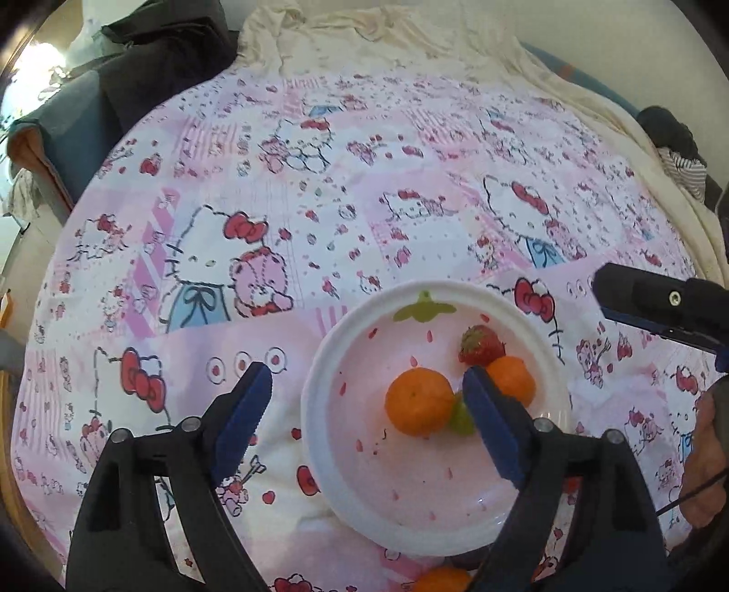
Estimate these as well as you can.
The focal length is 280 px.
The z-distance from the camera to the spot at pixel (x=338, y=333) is 18.0 cm.
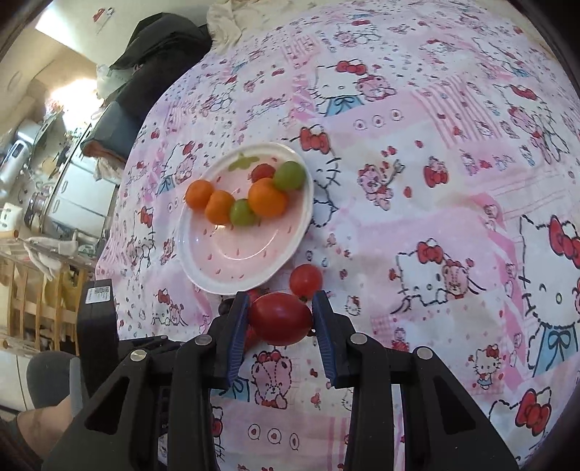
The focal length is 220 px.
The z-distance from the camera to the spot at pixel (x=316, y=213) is 22.4 cm.
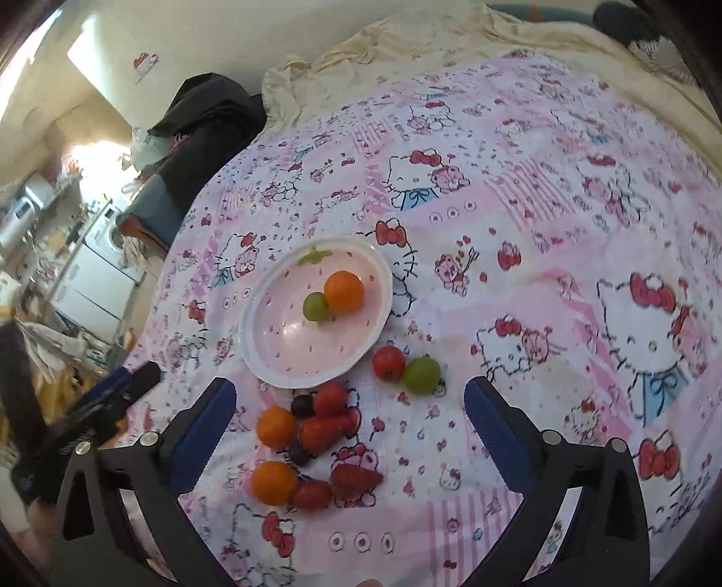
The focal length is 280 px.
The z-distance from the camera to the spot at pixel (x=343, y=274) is 29.9 cm.
